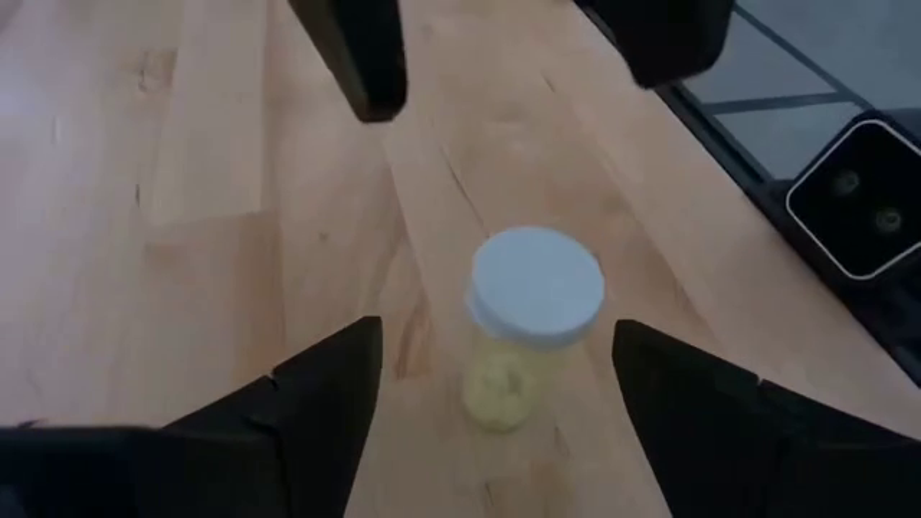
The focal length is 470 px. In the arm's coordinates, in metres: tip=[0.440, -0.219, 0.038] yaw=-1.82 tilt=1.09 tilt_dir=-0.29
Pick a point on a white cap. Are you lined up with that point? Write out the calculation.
White cap: pixel (536, 295)
Where the gripper would land if lowered vertically: (506, 344)
Error right in the picture ~ 0.003 m
Error up in the picture ~ -0.002 m
Picture right, in the arm's axes = (cos(yaw), sin(yaw)) = (cos(-1.82), sin(-1.82)) = (-0.247, -0.969)
Picture up, in the arm's axes = (-sin(yaw), cos(yaw)) = (0.969, -0.247)
Move = error right * picture right + error up * picture up = 0.003 * (-0.247, -0.969) + (-0.002) * (0.969, -0.247) = (-0.003, -0.002) m
Target = tip + move = (0.440, -0.219) + (-0.003, -0.002) = (0.437, -0.221) m
Distance to move = sqrt((-0.003)**2 + (-0.002)**2) = 0.004 m
Lined up (within 0.02 m)? 0.004 < 0.02, so yes
